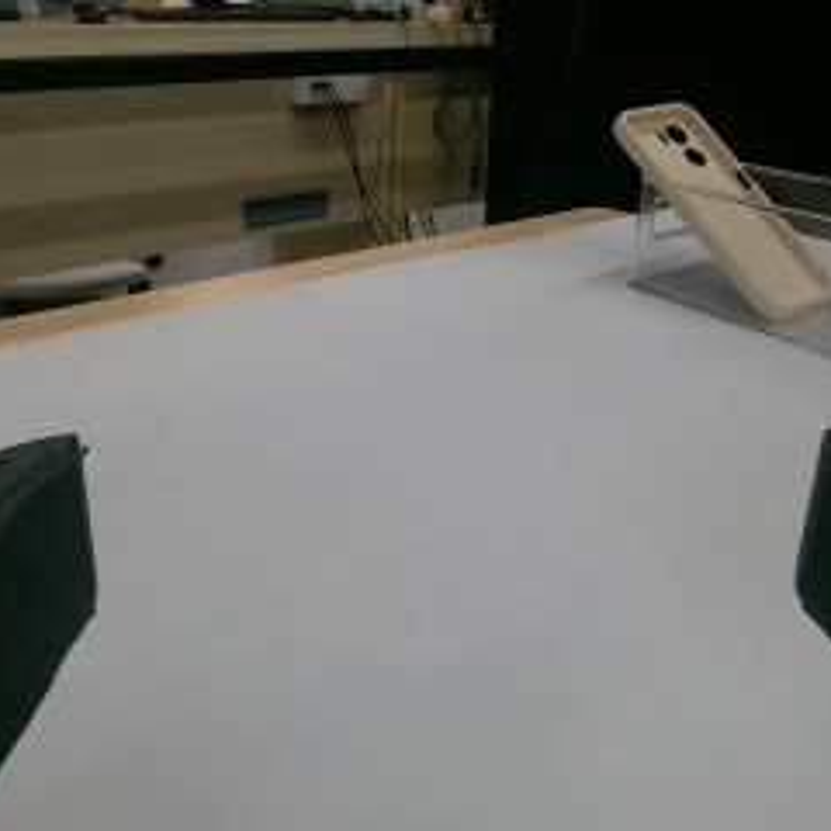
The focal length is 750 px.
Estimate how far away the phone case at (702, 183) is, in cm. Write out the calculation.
Physical size ~ 17.2 cm
Opposite edges: (640, 108), (809, 310)
Size in the image = sqrt((809 - 640)**2 + (310 - 108)**2) = 263 px
Distance from the camera = focal length * physical size / size in the image = 750 * 17.2 / 263 = 49.0 cm
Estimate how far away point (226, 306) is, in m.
0.474
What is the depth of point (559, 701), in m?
0.208
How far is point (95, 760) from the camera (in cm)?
19.0
